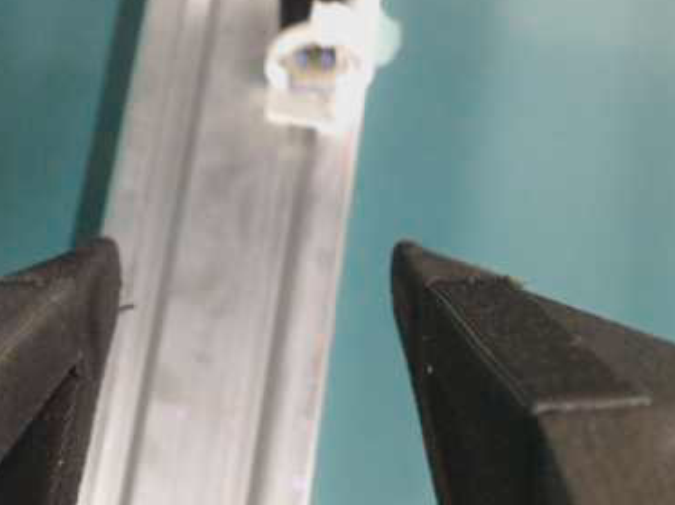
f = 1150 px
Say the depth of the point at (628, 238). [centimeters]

32.5 cm

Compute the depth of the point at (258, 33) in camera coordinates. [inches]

11.9 in

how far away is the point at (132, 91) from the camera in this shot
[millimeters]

289 mm

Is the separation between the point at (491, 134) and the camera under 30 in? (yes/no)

yes

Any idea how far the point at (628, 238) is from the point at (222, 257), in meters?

0.117 m

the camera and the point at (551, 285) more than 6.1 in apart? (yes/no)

yes

